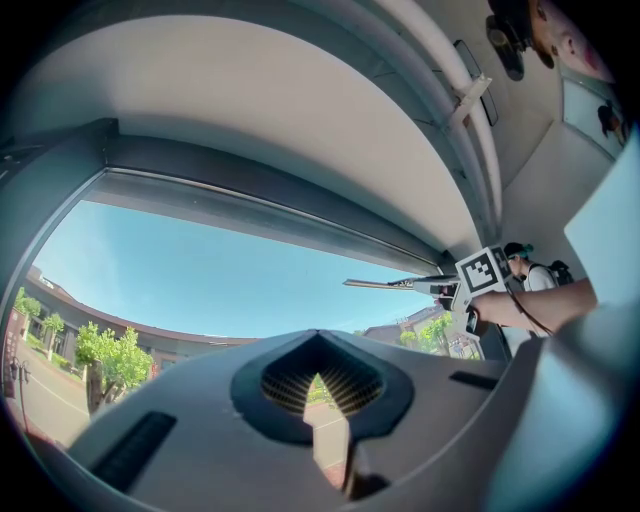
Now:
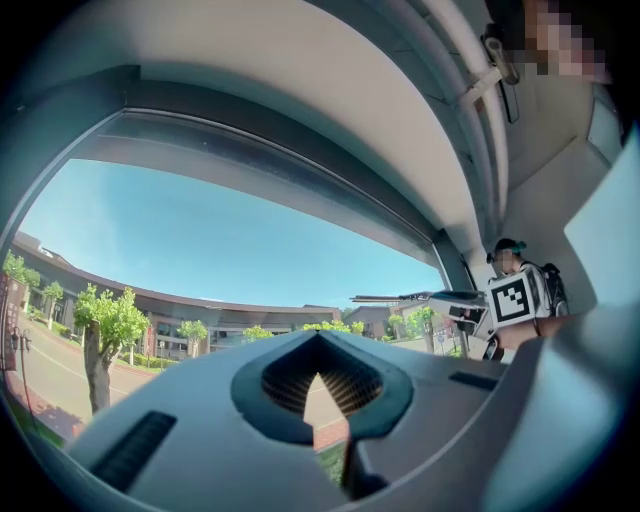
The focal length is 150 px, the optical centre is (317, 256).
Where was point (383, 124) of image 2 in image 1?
[378, 163]
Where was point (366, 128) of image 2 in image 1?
[361, 170]
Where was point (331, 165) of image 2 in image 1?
[328, 215]
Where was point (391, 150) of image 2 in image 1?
[388, 188]
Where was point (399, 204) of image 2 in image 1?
[400, 238]
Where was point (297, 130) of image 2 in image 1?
[288, 182]
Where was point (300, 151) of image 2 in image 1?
[294, 205]
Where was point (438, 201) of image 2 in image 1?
[438, 226]
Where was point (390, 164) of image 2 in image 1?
[388, 202]
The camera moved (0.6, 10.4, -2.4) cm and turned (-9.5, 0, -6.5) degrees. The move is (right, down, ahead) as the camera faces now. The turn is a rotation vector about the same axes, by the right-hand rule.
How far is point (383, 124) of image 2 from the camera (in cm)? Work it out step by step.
In image 1: (378, 163)
Lens distortion: too large to triangulate
Depth ≈ 35.7 cm
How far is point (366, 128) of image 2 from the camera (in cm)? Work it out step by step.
In image 1: (361, 170)
Lens distortion: too large to triangulate
Depth ≈ 37.4 cm
